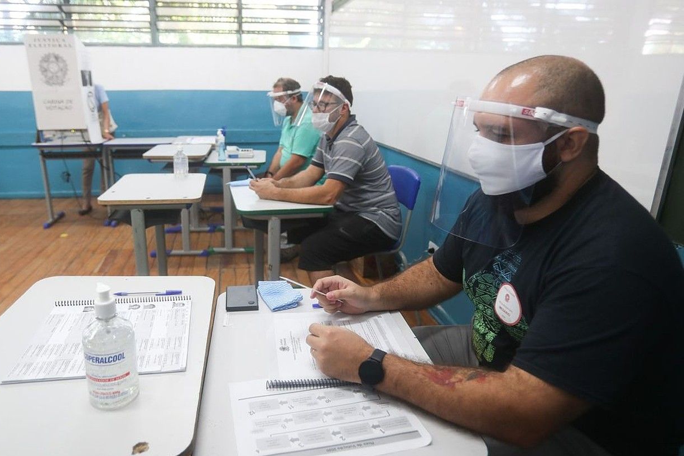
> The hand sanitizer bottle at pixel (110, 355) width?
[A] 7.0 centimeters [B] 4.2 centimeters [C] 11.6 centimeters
[A]
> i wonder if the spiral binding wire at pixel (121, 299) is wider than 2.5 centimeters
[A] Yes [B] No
[B]
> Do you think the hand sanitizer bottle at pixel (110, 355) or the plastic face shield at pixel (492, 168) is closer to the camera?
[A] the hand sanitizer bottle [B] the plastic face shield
[A]
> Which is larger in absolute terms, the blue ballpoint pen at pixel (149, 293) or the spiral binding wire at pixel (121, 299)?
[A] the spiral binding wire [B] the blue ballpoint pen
[A]
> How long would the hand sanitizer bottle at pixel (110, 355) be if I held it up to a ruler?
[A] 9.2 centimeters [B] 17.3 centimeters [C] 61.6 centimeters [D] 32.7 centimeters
[B]
